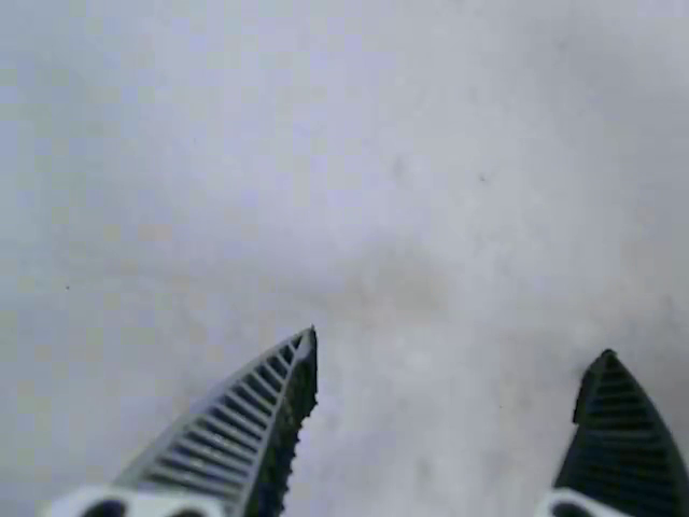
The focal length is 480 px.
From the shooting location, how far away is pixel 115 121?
0.582 ft

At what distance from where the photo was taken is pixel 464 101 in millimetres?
175

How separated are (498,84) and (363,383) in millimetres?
116

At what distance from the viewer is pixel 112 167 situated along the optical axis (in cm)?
17.5

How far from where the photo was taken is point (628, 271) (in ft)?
0.540

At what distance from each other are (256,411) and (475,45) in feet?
0.491

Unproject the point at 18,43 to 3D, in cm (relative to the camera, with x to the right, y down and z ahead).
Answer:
(-12.3, -8.1, 18.3)

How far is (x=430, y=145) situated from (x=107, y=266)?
0.397 ft

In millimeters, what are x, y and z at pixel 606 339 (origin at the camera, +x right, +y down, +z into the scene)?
(87, 27, 162)

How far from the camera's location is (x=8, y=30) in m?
0.184

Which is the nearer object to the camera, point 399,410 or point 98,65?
point 399,410

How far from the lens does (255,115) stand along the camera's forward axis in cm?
17.6

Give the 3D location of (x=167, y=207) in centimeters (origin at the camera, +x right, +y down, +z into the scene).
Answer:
(-6.3, -1.8, 17.3)

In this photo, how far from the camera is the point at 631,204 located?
16.8cm

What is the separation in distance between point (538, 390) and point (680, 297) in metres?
0.057

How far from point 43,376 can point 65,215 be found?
56 millimetres

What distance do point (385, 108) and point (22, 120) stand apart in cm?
13.3

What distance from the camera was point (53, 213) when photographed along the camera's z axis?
0.173 meters

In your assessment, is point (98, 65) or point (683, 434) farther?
point (98, 65)

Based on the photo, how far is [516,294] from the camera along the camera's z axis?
16.5 cm
